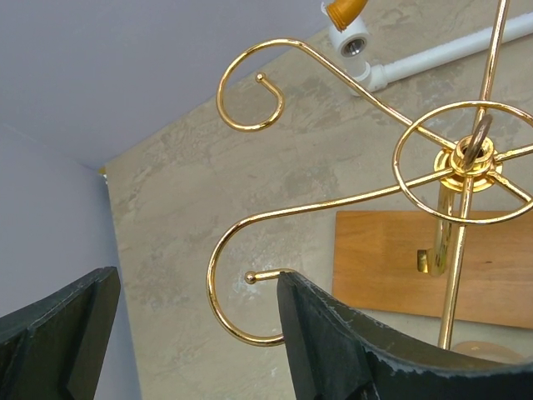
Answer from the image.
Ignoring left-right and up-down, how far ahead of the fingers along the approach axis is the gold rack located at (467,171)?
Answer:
Something like 2.7 cm.
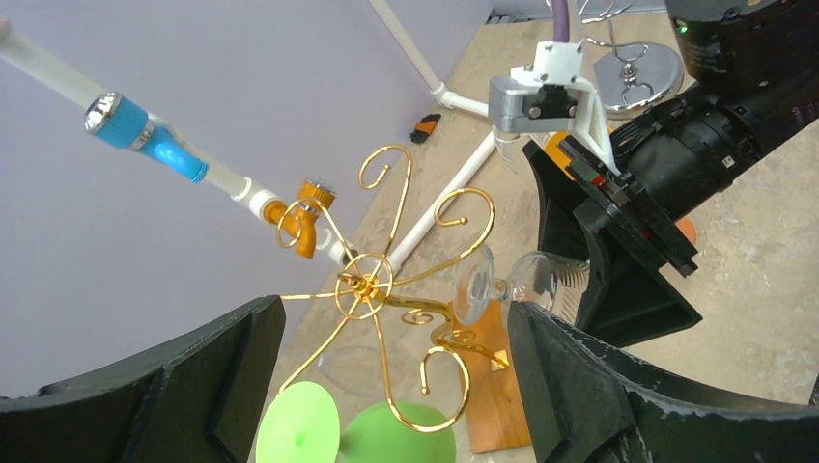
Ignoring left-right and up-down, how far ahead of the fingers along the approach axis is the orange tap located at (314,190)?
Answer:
Something like 25.3 cm.
